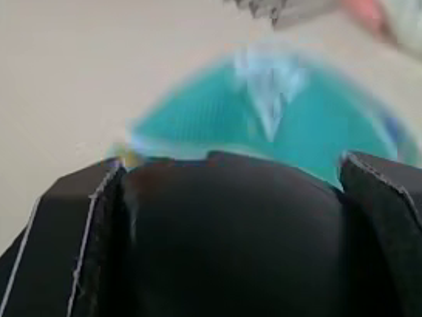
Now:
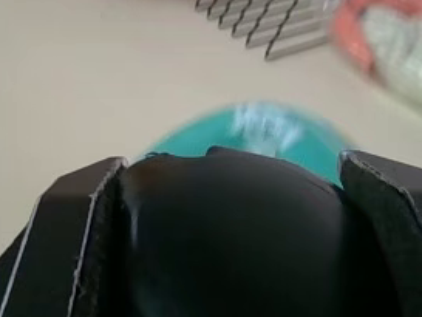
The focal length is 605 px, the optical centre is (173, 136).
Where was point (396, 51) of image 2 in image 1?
[408, 7]
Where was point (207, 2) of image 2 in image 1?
out of view
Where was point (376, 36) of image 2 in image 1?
out of view
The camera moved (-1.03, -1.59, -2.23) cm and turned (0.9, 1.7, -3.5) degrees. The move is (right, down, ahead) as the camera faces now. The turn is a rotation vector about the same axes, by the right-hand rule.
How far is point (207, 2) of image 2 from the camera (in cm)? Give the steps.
In image 1: out of view, so can't triangulate
Depth by eye ≈ 78.7 cm
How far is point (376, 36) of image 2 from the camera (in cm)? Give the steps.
In image 1: out of view, so can't triangulate
Depth by eye ≈ 61.8 cm
